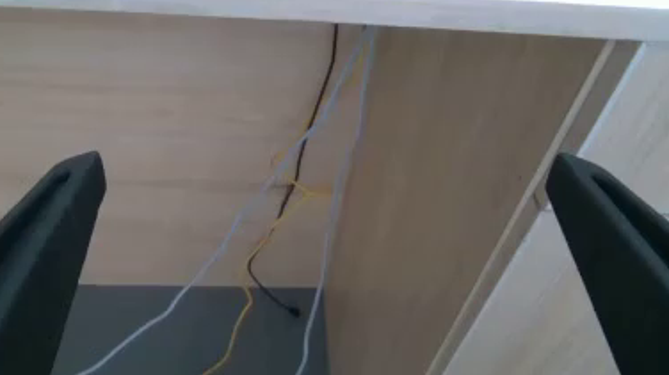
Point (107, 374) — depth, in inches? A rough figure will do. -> About 42 inches from the camera.
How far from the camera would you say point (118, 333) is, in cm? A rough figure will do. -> Depth: 113 centimetres.
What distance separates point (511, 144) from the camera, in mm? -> I'd say 445 millimetres.
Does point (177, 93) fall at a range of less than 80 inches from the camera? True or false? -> True
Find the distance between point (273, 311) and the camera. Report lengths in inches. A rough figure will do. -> 47 inches, roughly.
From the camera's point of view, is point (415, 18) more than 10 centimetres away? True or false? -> True
